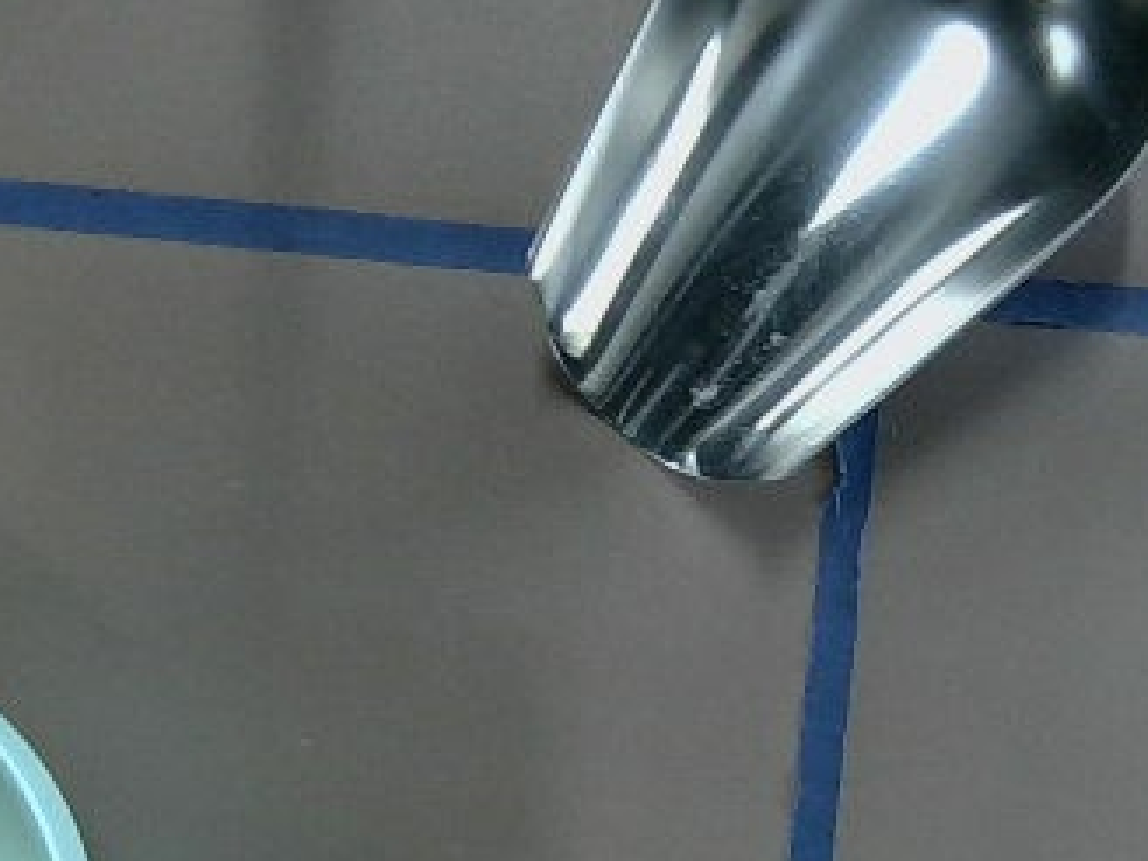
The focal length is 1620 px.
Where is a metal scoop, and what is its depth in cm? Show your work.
Pixel: (869, 127)
Opposite edges: (649, 10), (1070, 240)
Apparent span = √((1070 - 649)² + (240 - 10)²) = 480 px
Real span ≈ 9.4 cm
Depth = focal length · real span / apparent span = 1620 · 9.4 / 480 = 31.7 cm
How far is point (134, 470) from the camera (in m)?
0.35
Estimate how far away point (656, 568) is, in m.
0.35
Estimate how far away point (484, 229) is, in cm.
35.1
